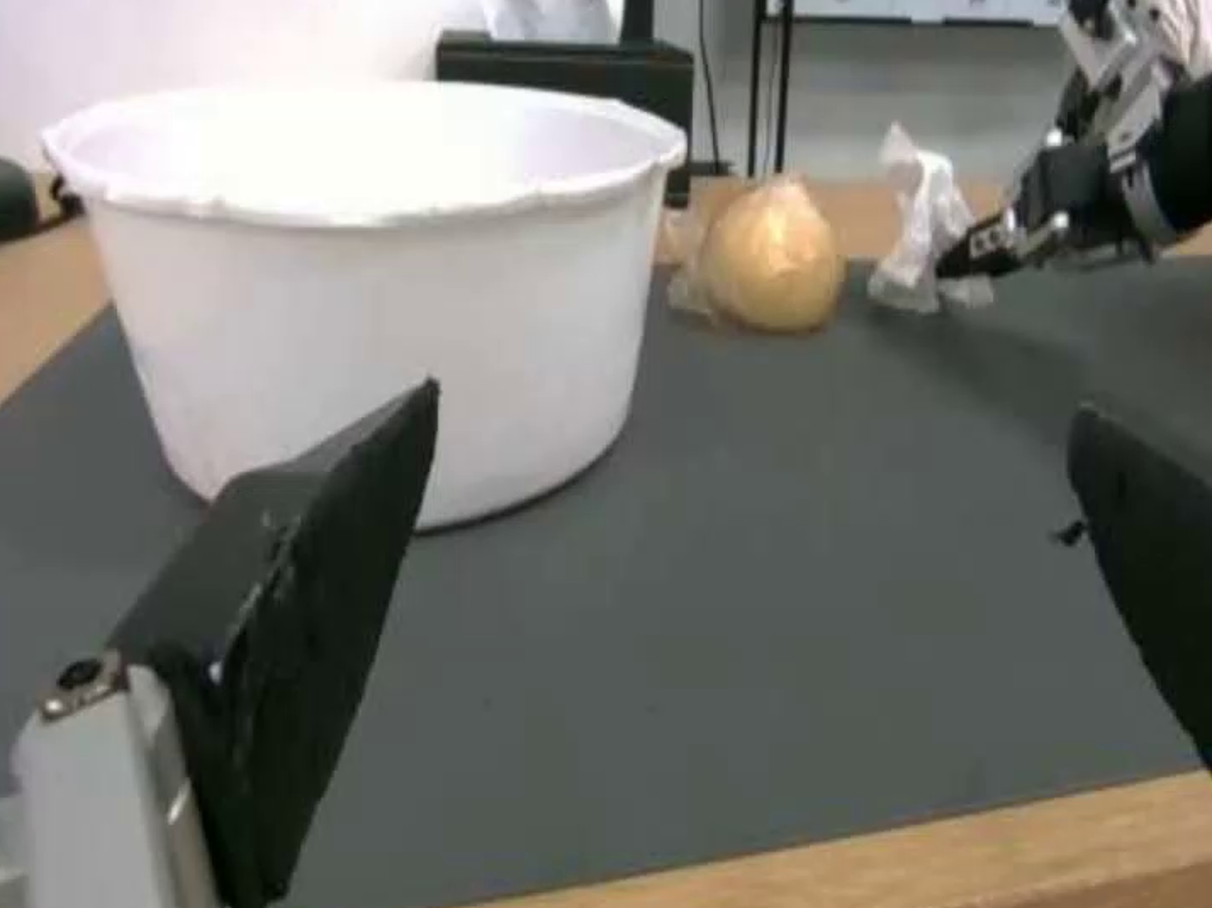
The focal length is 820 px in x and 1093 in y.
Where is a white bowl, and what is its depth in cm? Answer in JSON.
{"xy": [316, 250], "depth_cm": 24.4}
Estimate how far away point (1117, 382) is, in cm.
42.9
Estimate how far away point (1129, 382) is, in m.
0.430
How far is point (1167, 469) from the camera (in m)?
0.105
